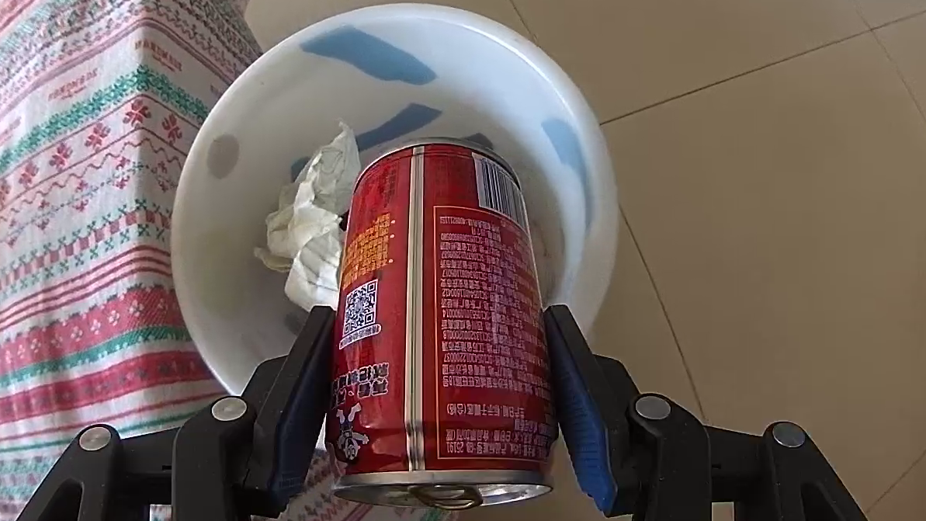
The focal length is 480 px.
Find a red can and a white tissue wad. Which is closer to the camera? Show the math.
Red can: at (440, 415), depth ≈ 7.8 cm
White tissue wad: at (303, 232), depth ≈ 21.2 cm
Depths: 7.8 < 21.2
Closer: red can
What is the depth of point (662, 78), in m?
0.516
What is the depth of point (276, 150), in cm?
24.0
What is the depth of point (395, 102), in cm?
26.4
